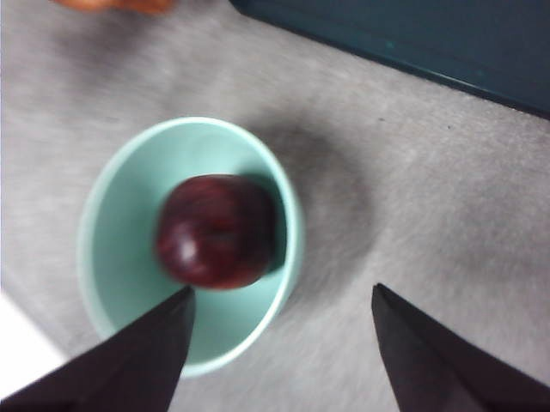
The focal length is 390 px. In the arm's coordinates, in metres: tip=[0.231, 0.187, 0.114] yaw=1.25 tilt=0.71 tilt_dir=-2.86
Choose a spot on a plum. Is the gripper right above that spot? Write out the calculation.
Plum: at (219, 230)
Going straight down, the gripper lands at: (357, 292)
Gap right in the picture ≈ -0.045 m
Gap up in the picture ≈ 0.027 m
Picture right, in the arm's axes = (cos(yaw), sin(yaw)) = (cos(1.25), sin(1.25)) = (0.315, 0.949)
Picture up, in the arm's axes = (-sin(yaw), cos(yaw)) = (-0.949, 0.315)
Move = gap right × picture right + gap up × picture up = -0.045 × (0.315, 0.949) + 0.027 × (-0.949, 0.315) = (-0.040, -0.034) m
New position = tip + move = (0.231, 0.187) + (-0.040, -0.034) = (0.191, 0.153) m
Distance to move = √((-0.040)² + (-0.034)²) = 0.052 m
Lined up (within 0.02 m)? 0.052 ≥ 0.02, so no
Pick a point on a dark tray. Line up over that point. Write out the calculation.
Dark tray: at (430, 34)
Going straight down, the gripper lands at: (357, 292)
Gap right in the picture ≈ 0.045 m
Gap up in the picture ≈ 0.132 m
Picture right, in the arm's axes = (cos(yaw), sin(yaw)) = (cos(1.25), sin(1.25)) = (0.315, 0.949)
Picture up, in the arm's axes = (-sin(yaw), cos(yaw)) = (-0.949, 0.315)
Move = gap right × picture right + gap up × picture up = 0.045 × (0.315, 0.949) + 0.132 × (-0.949, 0.315) = (-0.111, 0.084) m
New position = tip + move = (0.231, 0.187) + (-0.111, 0.084) = (0.120, 0.271) m
Distance to move = √((-0.111)² + 0.084²) = 0.139 m
Lined up before moving (within 0.02 m)? 0.139 ≥ 0.02, so no
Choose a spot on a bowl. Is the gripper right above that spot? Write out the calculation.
Bowl: at (115, 219)
Going straight down, the gripper lands at: (357, 292)
Gap right in the picture ≈ -0.109 m
Gap up in the picture ≈ 0.036 m
Picture right, in the arm's axes = (cos(yaw), sin(yaw)) = (cos(1.25), sin(1.25)) = (0.315, 0.949)
Picture up, in the arm's axes = (-sin(yaw), cos(yaw)) = (-0.949, 0.315)
Move = gap right × picture right + gap up × picture up = -0.109 × (0.315, 0.949) + 0.036 × (-0.949, 0.315) = (-0.068, -0.092) m
New position = tip + move = (0.231, 0.187) + (-0.068, -0.092) = (0.163, 0.095) m
Distance to move = √((-0.068)² + (-0.092)²) = 0.114 m
Lined up (within 0.02 m)? 0.114 ≥ 0.02, so no
